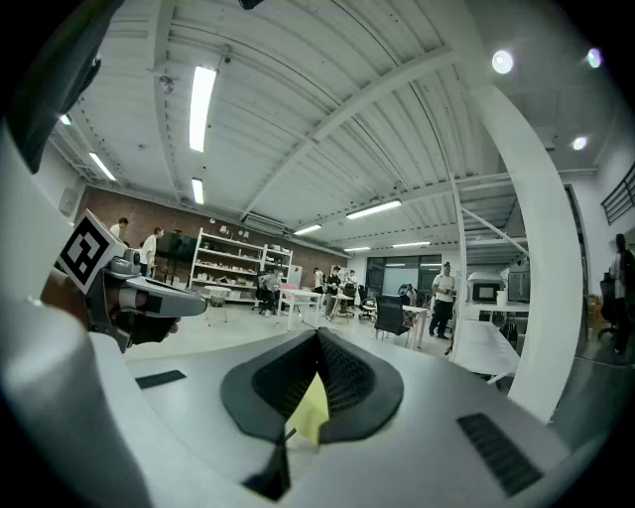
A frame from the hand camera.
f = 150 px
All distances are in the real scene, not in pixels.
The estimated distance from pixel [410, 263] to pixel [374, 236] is 1.55 m.
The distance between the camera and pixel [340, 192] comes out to 2.90 m.
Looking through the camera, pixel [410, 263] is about 4.66 m away.
